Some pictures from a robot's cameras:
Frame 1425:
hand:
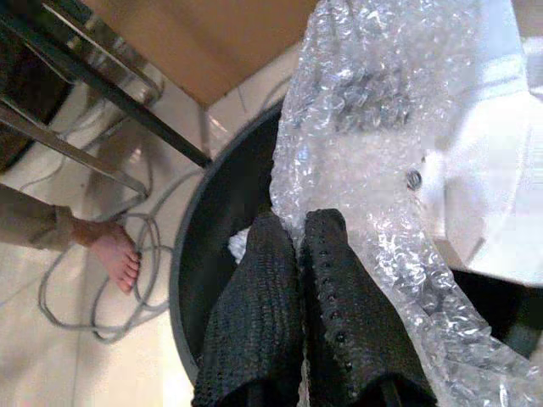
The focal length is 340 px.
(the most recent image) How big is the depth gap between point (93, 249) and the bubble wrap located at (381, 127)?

68.1 centimeters.

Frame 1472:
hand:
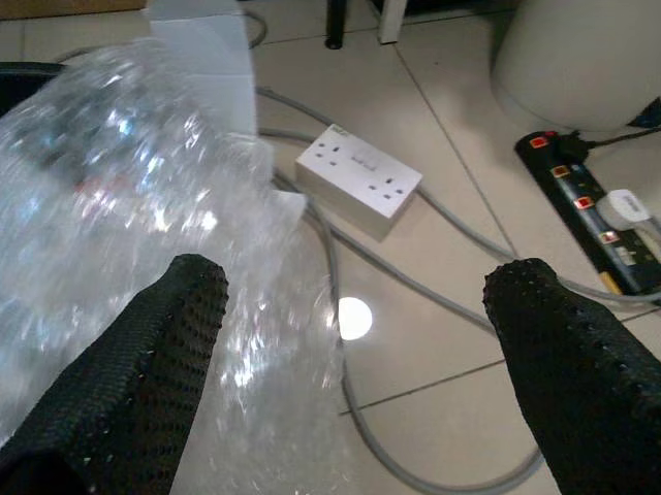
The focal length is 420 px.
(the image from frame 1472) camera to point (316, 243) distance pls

That's 50.5 centimeters.

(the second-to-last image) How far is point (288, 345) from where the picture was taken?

Approximately 5.7 centimeters.

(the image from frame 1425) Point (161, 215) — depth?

That's 82.1 centimeters.

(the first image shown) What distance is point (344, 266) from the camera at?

Looks like 6.9 centimeters.

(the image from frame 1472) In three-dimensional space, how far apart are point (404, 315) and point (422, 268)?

Best guess: 6.3 centimeters.

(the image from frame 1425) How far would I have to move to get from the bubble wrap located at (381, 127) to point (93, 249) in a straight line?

Just about 84.2 centimeters.

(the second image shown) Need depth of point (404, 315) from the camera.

Somewhere near 46.5 centimeters.

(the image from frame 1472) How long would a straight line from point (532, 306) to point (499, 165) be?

approx 54.5 centimeters

